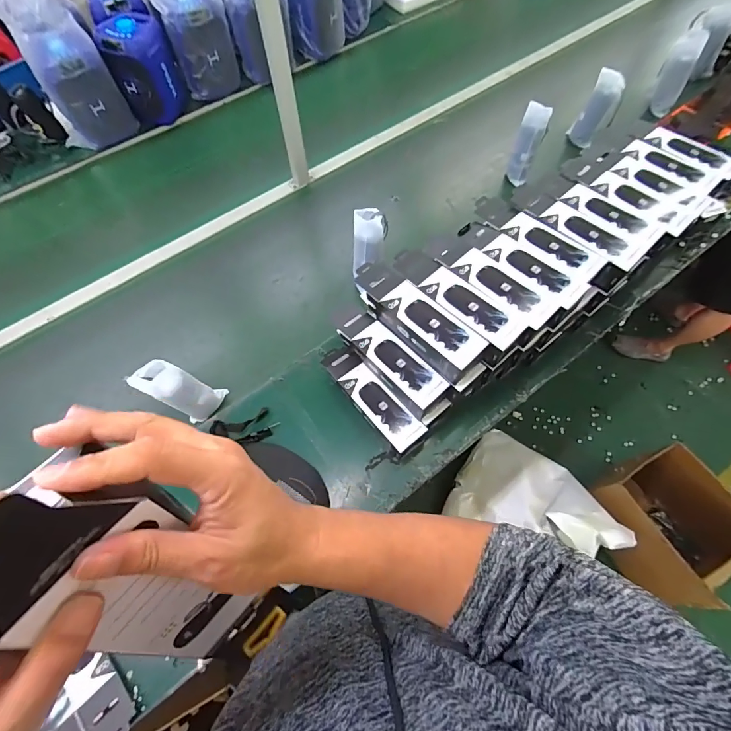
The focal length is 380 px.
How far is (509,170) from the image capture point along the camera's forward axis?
46.66 inches

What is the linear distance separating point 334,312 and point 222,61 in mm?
1092

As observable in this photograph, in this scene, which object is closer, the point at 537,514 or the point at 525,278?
the point at 525,278

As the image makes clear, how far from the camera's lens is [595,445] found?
1.570 metres

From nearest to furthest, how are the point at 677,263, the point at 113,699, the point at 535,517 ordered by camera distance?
1. the point at 113,699
2. the point at 677,263
3. the point at 535,517

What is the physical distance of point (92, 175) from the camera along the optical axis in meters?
1.320

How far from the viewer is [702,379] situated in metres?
1.717

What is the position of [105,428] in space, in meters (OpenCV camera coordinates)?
(-0.142, 0.034, 0.209)

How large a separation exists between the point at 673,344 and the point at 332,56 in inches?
72.74

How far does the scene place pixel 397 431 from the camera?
30.08 inches

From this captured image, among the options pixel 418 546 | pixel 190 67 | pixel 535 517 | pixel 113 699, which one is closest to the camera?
pixel 418 546

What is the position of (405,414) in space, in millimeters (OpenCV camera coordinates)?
(81, 99, 780)

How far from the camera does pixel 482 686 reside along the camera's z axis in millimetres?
235

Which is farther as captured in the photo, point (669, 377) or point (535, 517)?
point (669, 377)

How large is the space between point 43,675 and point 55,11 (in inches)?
62.89

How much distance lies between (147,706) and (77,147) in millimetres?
1619

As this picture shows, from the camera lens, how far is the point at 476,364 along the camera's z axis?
0.731 m

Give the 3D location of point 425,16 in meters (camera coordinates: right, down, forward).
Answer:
(0.267, -1.538, 1.697)

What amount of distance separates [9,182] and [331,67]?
1227 millimetres

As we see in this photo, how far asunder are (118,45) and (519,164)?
1256 millimetres

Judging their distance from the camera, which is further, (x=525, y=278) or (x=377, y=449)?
(x=377, y=449)

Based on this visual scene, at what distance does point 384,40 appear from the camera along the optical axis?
1.640 meters

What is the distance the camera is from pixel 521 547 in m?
0.302
